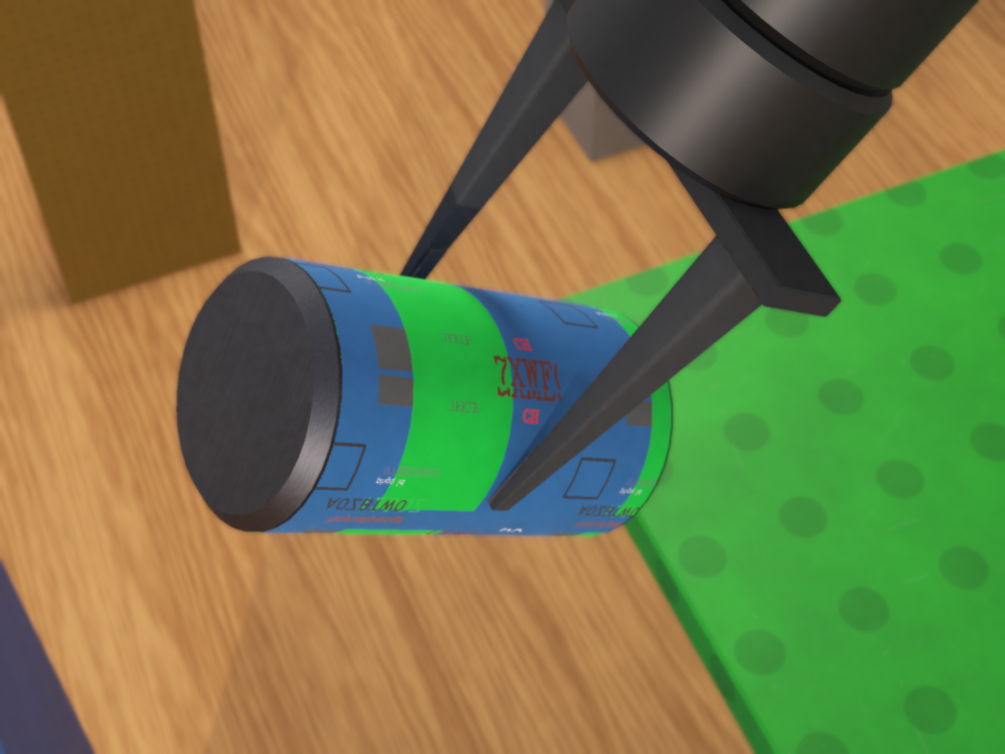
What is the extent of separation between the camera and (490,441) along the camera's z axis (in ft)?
1.241

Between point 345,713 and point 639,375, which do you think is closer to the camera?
point 639,375

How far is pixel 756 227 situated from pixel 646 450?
10.2 cm

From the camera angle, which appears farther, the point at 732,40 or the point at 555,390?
the point at 555,390

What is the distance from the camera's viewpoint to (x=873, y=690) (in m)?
0.748

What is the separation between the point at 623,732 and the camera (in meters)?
1.470

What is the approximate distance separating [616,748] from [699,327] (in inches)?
46.43

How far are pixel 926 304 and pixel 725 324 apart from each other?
58.9 centimetres

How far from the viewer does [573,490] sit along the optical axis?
1.331ft

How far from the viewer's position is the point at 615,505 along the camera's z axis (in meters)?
0.421

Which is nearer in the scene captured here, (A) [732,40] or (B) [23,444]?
(A) [732,40]

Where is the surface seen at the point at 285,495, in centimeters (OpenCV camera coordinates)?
(-4.9, 2.7, 35.3)

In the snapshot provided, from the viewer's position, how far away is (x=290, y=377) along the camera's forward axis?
353 millimetres

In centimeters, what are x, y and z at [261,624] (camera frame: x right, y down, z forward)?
(-23.9, 24.6, 153.8)

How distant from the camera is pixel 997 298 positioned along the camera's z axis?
90.0 centimetres

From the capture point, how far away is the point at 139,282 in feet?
5.907

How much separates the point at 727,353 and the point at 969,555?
17.2 centimetres

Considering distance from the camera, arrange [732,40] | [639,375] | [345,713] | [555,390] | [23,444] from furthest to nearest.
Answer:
[23,444] → [345,713] → [555,390] → [639,375] → [732,40]

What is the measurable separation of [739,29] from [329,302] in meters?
0.110

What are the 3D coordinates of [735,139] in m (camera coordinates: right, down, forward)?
(0.048, -0.049, 0.319)

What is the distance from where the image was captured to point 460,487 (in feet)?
1.244

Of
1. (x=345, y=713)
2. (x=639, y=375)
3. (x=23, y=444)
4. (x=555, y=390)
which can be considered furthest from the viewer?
(x=23, y=444)
